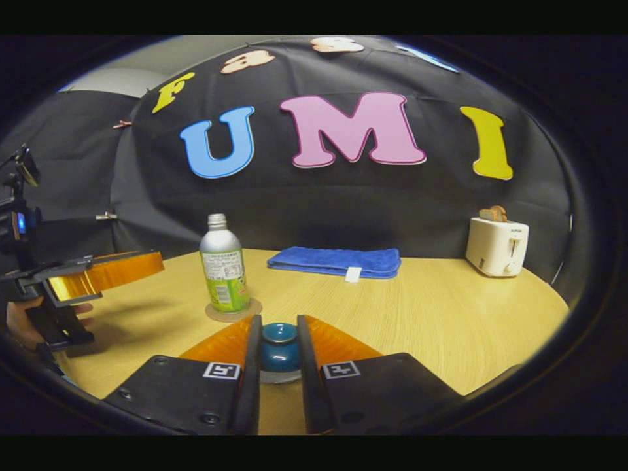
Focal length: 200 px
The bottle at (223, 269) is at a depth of 0.27 m.
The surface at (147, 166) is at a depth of 0.63 m.
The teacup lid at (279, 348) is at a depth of 0.10 m.
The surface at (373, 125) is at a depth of 0.43 m.
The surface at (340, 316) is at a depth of 0.29 m.
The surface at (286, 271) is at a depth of 0.52 m.
